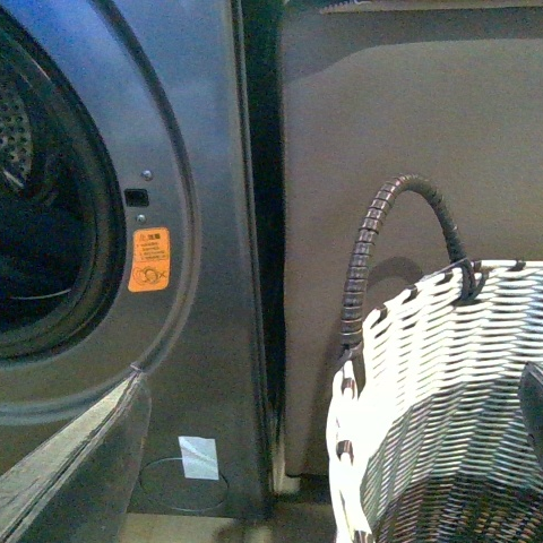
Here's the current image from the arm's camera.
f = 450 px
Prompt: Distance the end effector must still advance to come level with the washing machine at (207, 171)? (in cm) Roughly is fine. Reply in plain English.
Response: Measured along the approach axis, the fingertips are short of the washing machine at (207, 171) by 25 centimetres.

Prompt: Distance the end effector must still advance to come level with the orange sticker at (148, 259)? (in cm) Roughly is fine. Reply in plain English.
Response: Measured along the approach axis, the fingertips are short of the orange sticker at (148, 259) by 26 centimetres.

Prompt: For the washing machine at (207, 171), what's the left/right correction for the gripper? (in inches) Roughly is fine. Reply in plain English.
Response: The side offset from the fingertips to the washing machine at (207, 171) works out to 3 inches to the left.

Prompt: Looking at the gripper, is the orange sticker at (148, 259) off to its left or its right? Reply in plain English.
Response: The orange sticker at (148, 259) lies to the gripper's left.

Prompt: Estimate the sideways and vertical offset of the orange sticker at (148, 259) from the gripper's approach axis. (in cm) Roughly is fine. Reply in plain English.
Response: In the gripper frame, pointing the fingers straight at the orange sticker at (148, 259) calls for a shift of 13 centimetres to the left and 11 centimetres down.

